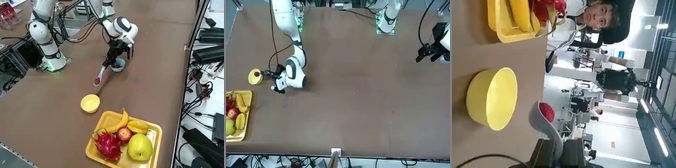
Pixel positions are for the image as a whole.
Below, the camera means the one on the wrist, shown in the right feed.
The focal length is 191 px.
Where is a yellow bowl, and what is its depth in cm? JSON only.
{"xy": [492, 97], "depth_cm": 38.6}
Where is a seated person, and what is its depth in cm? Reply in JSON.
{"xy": [596, 13], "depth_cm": 117.4}
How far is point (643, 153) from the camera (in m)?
6.050
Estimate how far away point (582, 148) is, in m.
0.135
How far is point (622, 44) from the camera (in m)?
6.335
